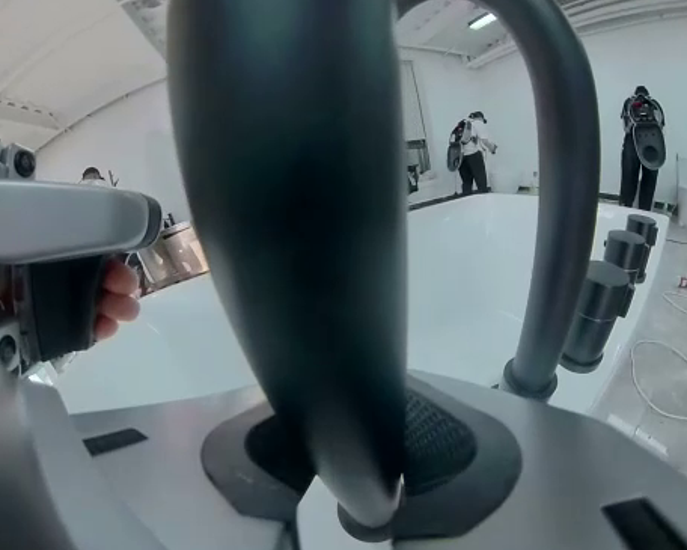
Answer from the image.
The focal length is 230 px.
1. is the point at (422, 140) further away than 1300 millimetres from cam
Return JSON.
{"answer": true}
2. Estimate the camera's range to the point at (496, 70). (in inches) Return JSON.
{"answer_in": 98.1}
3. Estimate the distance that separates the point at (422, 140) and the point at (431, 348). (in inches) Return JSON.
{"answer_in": 144.7}
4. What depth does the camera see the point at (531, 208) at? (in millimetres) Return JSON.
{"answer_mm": 662}
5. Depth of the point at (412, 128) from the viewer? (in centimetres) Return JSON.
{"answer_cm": 317.0}
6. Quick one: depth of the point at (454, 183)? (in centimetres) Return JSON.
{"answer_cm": 353.2}
